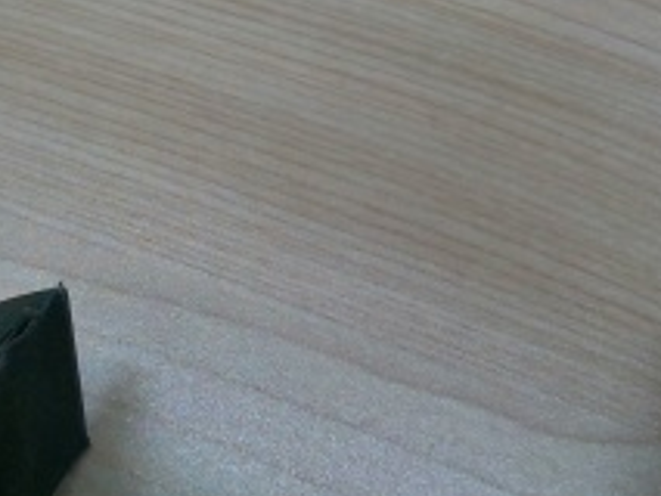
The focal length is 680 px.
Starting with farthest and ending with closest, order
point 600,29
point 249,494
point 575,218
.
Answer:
point 600,29 → point 575,218 → point 249,494

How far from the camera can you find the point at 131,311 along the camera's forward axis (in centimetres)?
10.6

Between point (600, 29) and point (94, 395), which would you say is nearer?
point (94, 395)

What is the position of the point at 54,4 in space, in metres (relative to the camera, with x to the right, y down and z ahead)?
(-0.056, -0.049, 0.139)

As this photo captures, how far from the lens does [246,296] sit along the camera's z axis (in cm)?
10.7

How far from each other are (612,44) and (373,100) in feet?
0.161

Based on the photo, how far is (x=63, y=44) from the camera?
0.133 metres

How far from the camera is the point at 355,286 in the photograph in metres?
0.107

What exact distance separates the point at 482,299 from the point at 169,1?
8.7 centimetres

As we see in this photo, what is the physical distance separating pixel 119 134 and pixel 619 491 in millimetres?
100

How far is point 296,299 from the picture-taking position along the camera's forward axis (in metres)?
0.106

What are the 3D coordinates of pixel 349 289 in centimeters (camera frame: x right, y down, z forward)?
(0.3, 0.7, 10.7)

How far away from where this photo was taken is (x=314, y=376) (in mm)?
100

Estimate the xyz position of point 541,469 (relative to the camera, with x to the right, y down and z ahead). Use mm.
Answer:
(30, 31, 93)

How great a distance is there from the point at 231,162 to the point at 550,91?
0.061 meters

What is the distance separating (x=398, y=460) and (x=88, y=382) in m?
0.047

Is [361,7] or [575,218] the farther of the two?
[361,7]

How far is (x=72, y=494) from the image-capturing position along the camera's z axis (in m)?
0.093

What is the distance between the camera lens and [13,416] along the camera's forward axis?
0.070 meters

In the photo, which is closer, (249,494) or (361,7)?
(249,494)

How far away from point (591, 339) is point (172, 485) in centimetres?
6.6

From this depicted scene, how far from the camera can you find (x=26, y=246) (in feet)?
0.367

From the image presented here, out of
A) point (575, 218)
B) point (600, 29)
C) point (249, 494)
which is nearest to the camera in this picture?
point (249, 494)
